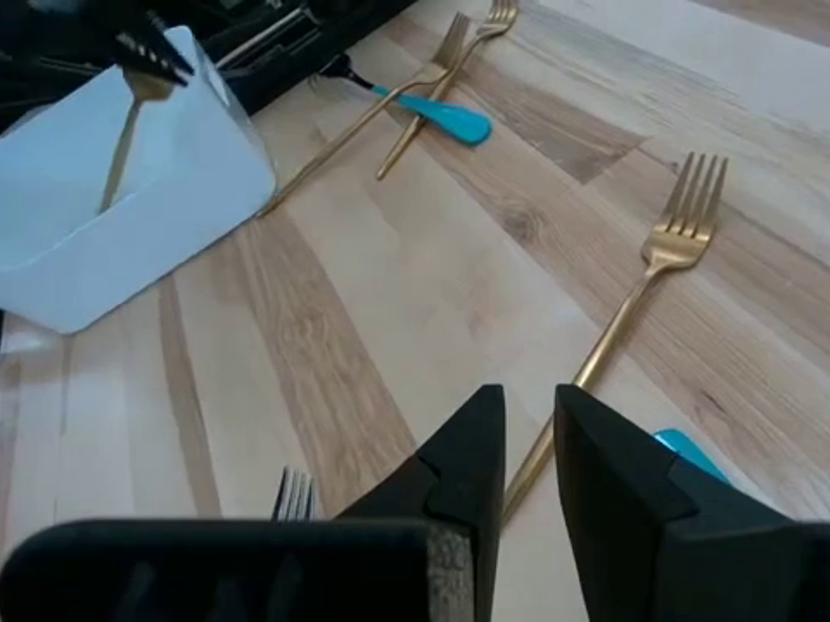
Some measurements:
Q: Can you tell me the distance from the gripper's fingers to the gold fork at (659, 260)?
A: Around 14.3 cm
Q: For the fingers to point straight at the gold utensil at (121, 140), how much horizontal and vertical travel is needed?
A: Left: 27.3 cm, then up: 2.9 cm
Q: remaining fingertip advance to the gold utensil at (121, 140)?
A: Around 33.3 cm
